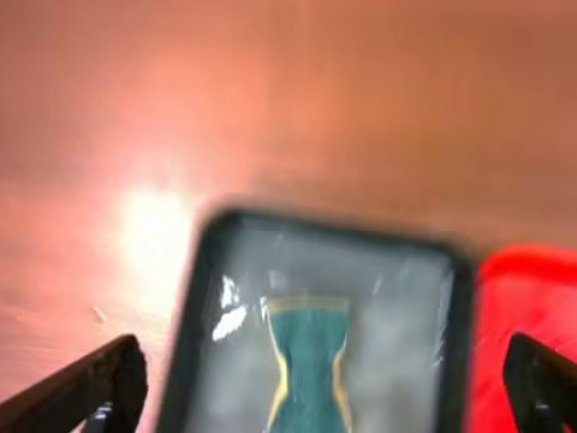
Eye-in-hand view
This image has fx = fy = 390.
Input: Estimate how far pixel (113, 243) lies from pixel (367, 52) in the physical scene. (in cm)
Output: It's about 23.7 centimeters.
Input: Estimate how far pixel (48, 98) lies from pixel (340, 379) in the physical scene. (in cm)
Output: It's about 30.3 centimeters.
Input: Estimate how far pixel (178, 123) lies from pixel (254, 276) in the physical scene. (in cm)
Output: It's about 12.9 centimeters.
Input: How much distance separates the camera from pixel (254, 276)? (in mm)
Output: About 275 millimeters.
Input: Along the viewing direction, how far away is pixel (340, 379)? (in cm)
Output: That's 25.8 centimeters.
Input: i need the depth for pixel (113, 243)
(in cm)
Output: Close to 29.2 centimeters.
